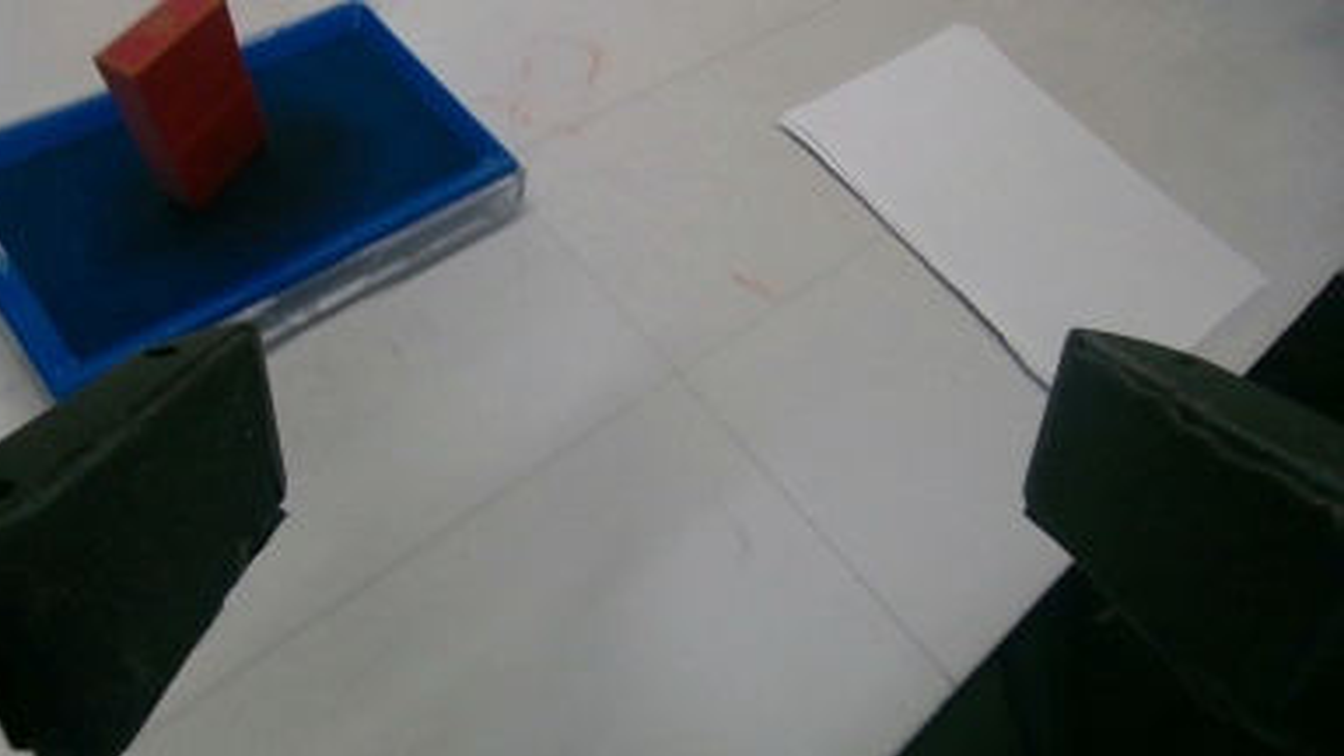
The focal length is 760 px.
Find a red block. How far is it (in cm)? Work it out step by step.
Location: (187, 96)
Opposite edges: (132, 128), (248, 71)
Size in the image = √((248 - 132)² + (128 - 71)²) = 129 px
Actual size ≈ 3.2 cm
Distance from the camera = focal length · actual size / size in the image = 760 · 3.2 / 129 = 18.9 cm
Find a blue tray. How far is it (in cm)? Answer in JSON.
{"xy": [383, 211], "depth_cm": 20.7}
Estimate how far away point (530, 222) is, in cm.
23.3
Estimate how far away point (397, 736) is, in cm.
16.4
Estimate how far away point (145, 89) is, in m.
0.17
